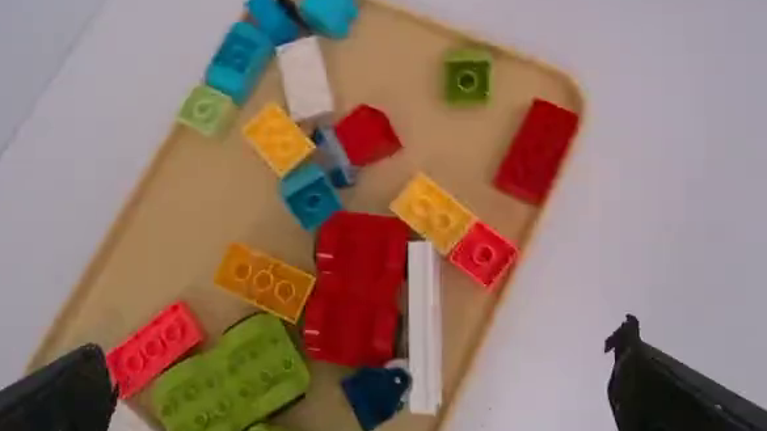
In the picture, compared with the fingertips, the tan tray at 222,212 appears higher.
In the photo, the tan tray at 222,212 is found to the left of the gripper.
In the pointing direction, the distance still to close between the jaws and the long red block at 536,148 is 9.4 inches.
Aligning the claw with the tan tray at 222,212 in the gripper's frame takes 3.9 inches left and 4.4 inches down.
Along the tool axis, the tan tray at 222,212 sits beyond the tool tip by 10.1 inches.
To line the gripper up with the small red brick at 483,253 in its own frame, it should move 3.1 inches right and 4.2 inches down.
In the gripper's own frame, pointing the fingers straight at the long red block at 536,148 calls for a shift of 4.5 inches right and 2.1 inches down.
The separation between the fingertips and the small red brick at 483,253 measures 9.4 inches.
